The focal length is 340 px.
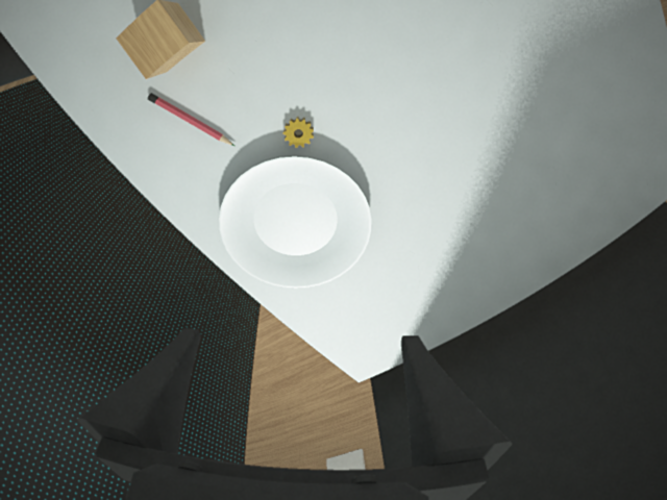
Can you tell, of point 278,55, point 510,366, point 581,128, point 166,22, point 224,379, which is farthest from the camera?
point 224,379

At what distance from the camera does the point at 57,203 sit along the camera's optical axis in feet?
1.803

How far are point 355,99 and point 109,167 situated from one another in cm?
72.6

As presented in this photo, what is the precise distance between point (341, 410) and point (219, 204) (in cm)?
227.4

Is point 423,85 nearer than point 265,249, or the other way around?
point 423,85

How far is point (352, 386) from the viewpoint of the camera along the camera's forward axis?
2.115 meters

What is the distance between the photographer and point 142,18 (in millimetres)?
219

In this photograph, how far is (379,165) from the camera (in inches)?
14.83

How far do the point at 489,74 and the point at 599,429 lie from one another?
0.518 meters

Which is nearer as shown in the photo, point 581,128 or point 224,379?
point 581,128

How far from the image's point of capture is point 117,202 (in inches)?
28.21

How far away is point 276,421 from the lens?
2.357 meters

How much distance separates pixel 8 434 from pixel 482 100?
75.2 centimetres

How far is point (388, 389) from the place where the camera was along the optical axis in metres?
0.662

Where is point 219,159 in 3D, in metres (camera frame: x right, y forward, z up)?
(-0.126, 0.359, 0.100)

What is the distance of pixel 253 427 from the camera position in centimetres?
241.5

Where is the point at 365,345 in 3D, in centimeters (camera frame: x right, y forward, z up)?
(5.3, 55.7, -15.9)
